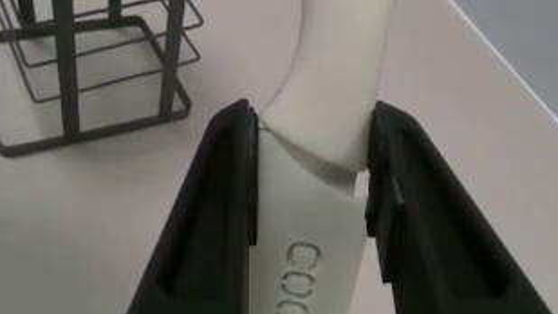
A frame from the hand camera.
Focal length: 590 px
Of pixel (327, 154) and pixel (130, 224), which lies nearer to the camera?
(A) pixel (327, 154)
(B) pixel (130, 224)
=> A
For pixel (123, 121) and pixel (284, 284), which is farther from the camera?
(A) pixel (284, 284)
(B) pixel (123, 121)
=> B
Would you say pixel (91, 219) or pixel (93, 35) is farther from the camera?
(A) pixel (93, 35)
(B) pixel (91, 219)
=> A
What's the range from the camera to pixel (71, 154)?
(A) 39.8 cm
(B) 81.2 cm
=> A
